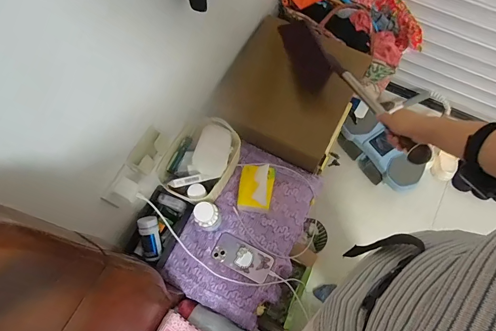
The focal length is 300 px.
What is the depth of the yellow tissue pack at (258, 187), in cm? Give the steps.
Edges: (256, 165), (256, 210)
Physical span across the line of sight: about 12.5 cm
Span in pixels = 210 - 165 = 45 px
Depth = focal length * physical span / span in pixels = 300 * 12.5 / 45 = 83.3 cm
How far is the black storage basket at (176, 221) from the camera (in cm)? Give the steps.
Edges: (174, 196), (139, 259)
Physical span across the line of sight: about 19.8 cm
Span in pixels = sqrt((174 - 139)^2 + (259 - 196)^2) = 72 px
Depth = focal length * physical span / span in pixels = 300 * 19.8 / 72 = 82.5 cm
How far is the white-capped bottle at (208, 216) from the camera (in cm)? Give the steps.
Edges: (207, 201), (207, 230)
Physical span across the line of sight: about 7.7 cm
Span in pixels = 230 - 201 = 29 px
Depth = focal length * physical span / span in pixels = 300 * 7.7 / 29 = 79.7 cm
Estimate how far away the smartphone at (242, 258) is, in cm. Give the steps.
Edges: (216, 243), (269, 272)
Physical span across the line of sight: about 16.6 cm
Span in pixels = sqrt((269 - 216)^2 + (272 - 243)^2) = 60 px
Depth = focal length * physical span / span in pixels = 300 * 16.6 / 60 = 83.0 cm
